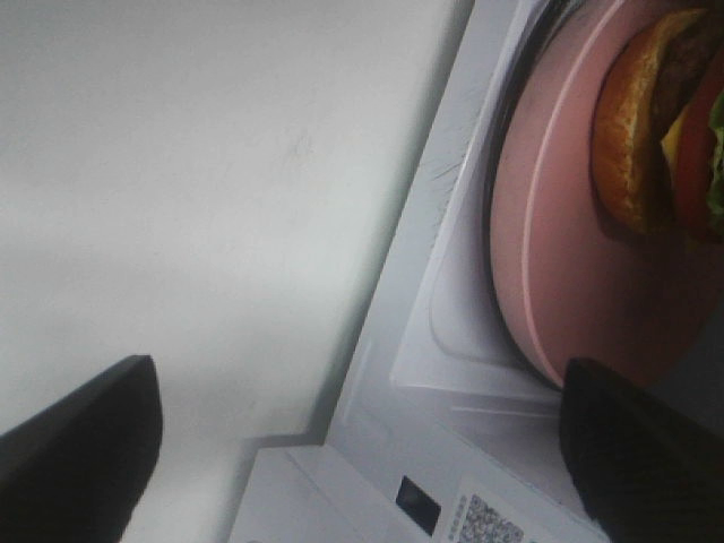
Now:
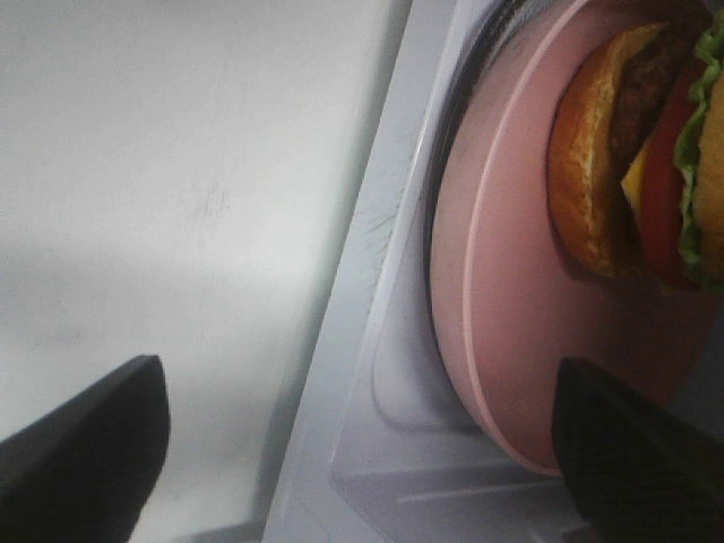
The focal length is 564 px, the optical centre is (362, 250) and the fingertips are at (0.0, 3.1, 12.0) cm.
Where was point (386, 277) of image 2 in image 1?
[449, 217]
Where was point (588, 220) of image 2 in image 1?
[627, 177]
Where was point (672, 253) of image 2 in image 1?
[701, 207]
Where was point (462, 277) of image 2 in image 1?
[524, 214]
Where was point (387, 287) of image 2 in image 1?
[449, 226]
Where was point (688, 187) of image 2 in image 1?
[719, 145]
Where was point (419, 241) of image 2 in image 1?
[479, 188]
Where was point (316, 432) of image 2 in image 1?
[379, 350]
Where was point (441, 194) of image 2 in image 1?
[507, 142]
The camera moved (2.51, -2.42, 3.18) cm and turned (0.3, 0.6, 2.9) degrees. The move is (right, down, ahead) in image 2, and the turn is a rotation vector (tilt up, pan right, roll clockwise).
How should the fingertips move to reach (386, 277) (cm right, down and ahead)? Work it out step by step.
Same point in image 1: (449, 217)
Lens distortion: small
Corrected for the turn = (449, 217) rotated by (-0.3, -0.6, -2.9) degrees = (441, 216)
Disparity in y = 216 - 277 = -61 px
Pixels from centre = 216 - 250 = -34 px
Depth = (focal length * move down - pixels from centre * move ahead) / disparity = (564 * (-2.42) - (-34) * 3.18) / (-61) = (-1364.88 - (-108.12)) / (-61) = -1256.76 / (-61) = 20.6 cm
Right of the camera = (x - centre x) * depth / focal length = (386 - 362) * 20.6 / 564 = 0.9 cm
Down from the camera = (y - centre y) * depth / focal length = (277 - 250) * 20.6 / 564 = 1.0 cm
Offset = (right, down, depth) - fingertips = (0.9, 1.0, 20.6) - (0.0, 3.1, 12.0) = (0.9, -2.1, 8.6) cm
Would the fingertips close on that exact spot? no
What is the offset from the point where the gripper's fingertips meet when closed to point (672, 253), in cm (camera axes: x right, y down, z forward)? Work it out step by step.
Same point in image 1: (701, 207)
Lens distortion: small
Corrected for the turn = (701, 207) rotated by (-0.3, -0.6, -2.9) degrees = (690, 193)
Disparity in y = 193 - 253 = -60 px
Pixels from centre = 193 - 250 = -57 px
Depth = (focal length * move down - pixels from centre * move ahead) / disparity = (564 * (-2.42) - (-57) * 3.18) / (-60) = (-1364.88 - (-181.26)) / (-60) = -1183.62 / (-60) = 19.7 cm
Right of the camera = (x - centre x) * depth / focal length = (672 - 362) * 19.7 / 564 = 10.8 cm
Down from the camera = (y - centre y) * depth / focal length = (253 - 250) * 19.7 / 564 = 0.1 cm
Offset = (right, down, depth) - fingertips = (10.8, 0.1, 19.7) - (0.0, 3.1, 12.0) = (10.8, -3.0, 7.7) cm
Would the fingertips close on that exact spot? no
